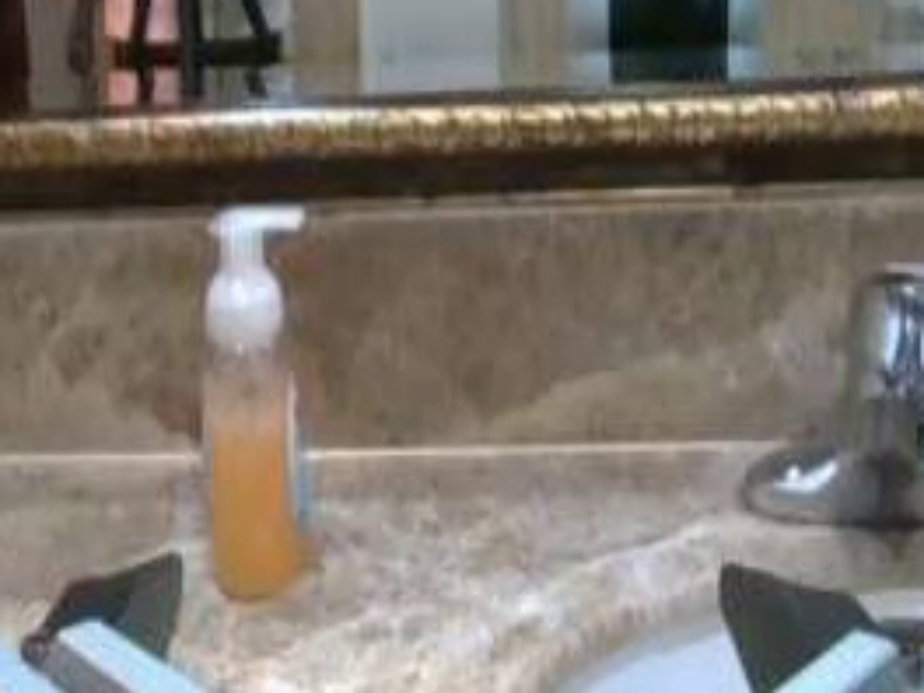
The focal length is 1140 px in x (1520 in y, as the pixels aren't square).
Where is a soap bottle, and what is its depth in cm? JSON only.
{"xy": [253, 446], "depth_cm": 61.2}
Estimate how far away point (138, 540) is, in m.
0.673
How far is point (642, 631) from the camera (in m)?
0.596
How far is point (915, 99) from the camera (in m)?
0.670
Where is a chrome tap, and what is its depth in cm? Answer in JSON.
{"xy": [908, 463], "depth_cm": 60.5}
